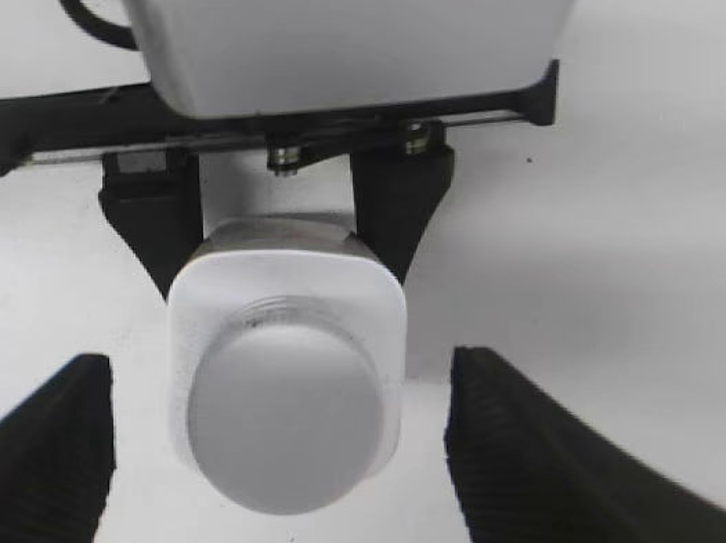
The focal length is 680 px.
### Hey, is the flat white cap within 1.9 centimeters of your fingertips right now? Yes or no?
Yes

